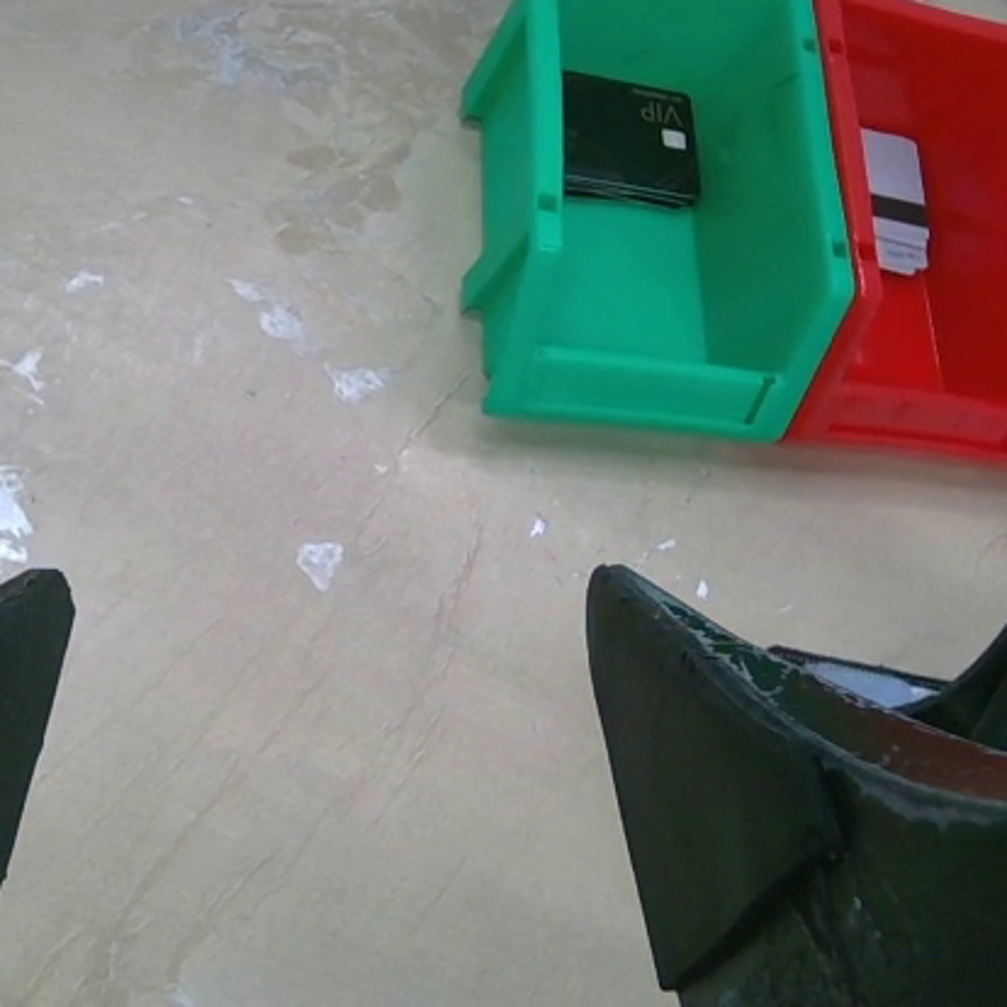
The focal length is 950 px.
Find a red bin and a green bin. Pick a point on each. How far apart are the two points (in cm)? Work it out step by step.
Red bin: pixel (966, 356), depth ≈ 41.2 cm
Green bin: pixel (638, 314), depth ≈ 39.7 cm
Offset across the image ≈ 15.1 cm
Depth offset = 41.2 − 39.7 = 1.5 cm
Total distance = √(offset across the image² + depth offset²) = √(15.1² + 1.5²) = 15.2 cm
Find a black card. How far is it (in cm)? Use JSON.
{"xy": [626, 130], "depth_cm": 41.4}
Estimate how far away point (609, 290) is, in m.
0.397
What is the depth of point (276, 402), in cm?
34.9
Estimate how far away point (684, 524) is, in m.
0.375
